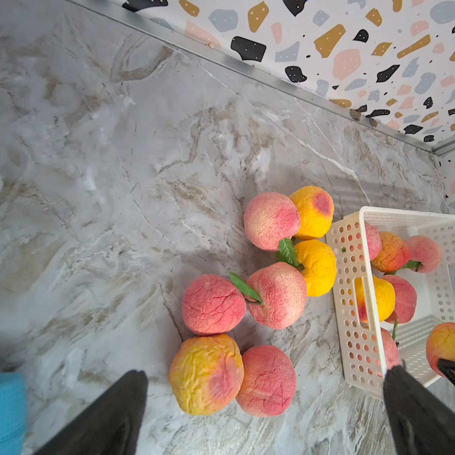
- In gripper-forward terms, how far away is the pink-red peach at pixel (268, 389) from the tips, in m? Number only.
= 0.103
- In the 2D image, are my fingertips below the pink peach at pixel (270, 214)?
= Yes
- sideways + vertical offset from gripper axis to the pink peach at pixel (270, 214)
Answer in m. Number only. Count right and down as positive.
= (0.007, 0.024)
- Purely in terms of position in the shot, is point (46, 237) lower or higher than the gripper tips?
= Higher
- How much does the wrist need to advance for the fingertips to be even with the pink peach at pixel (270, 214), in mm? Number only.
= 213
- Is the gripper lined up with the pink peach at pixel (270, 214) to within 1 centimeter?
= No
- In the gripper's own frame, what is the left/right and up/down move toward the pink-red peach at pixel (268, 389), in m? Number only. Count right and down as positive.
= (0.003, 0.159)
